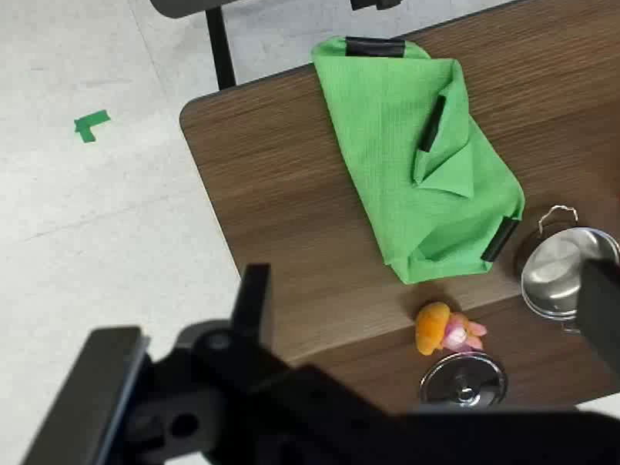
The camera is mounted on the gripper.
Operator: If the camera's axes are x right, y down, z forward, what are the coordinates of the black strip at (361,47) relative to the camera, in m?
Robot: (0.023, -0.140, 0.457)
